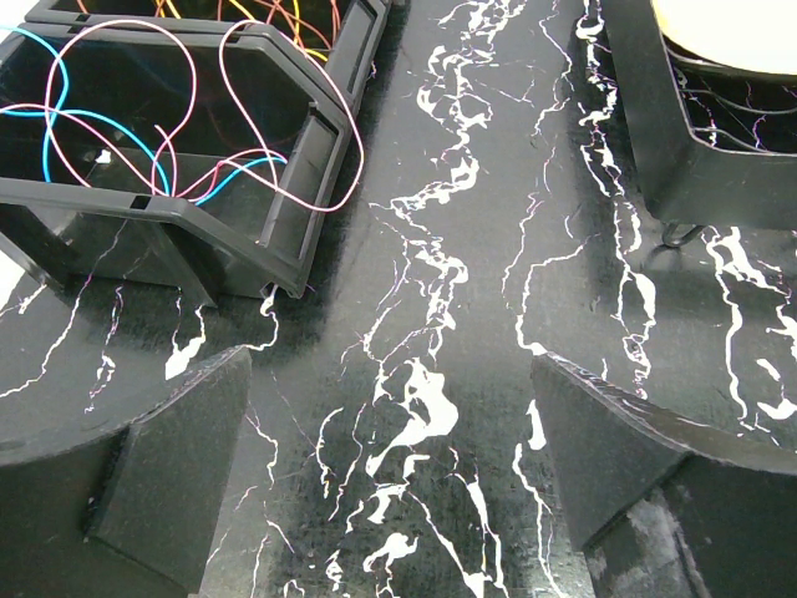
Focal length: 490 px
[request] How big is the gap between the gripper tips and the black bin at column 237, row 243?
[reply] 10.0cm
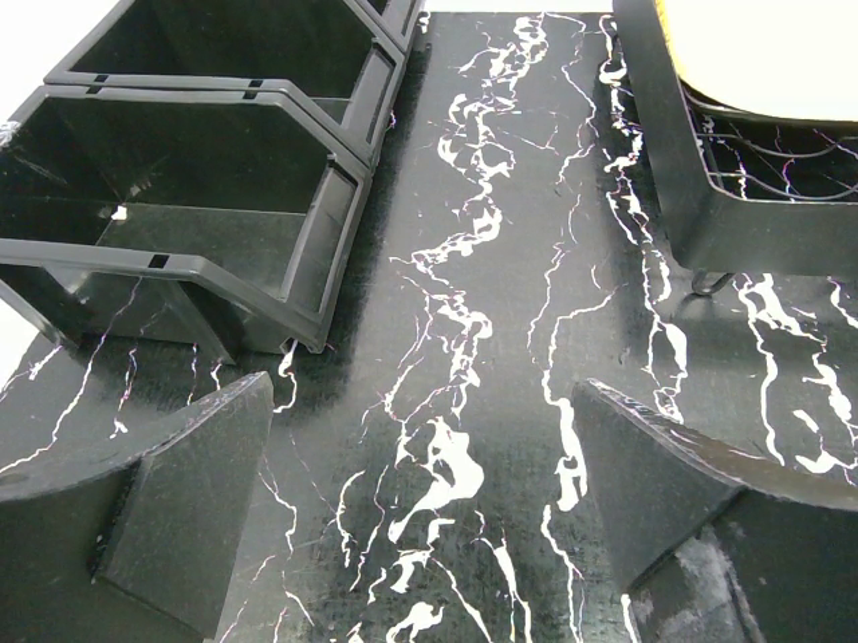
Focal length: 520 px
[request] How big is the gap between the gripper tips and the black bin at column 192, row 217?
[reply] 25.0cm
